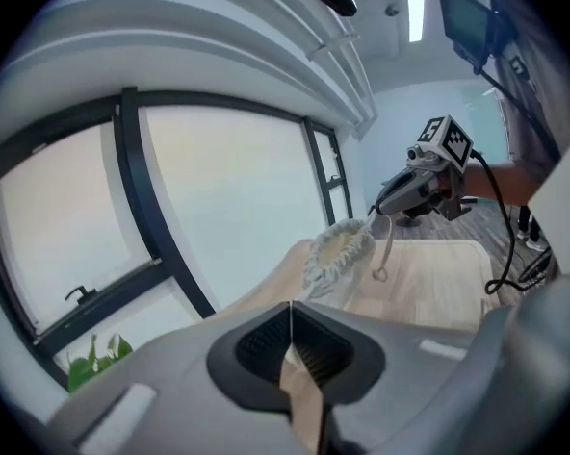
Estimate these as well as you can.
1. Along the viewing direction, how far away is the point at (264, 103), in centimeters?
100 cm.
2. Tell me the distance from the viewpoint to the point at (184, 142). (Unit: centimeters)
65 cm.
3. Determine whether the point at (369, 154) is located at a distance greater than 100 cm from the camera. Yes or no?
Yes.
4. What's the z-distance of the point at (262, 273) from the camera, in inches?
41 in.
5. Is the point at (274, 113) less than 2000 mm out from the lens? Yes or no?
Yes.
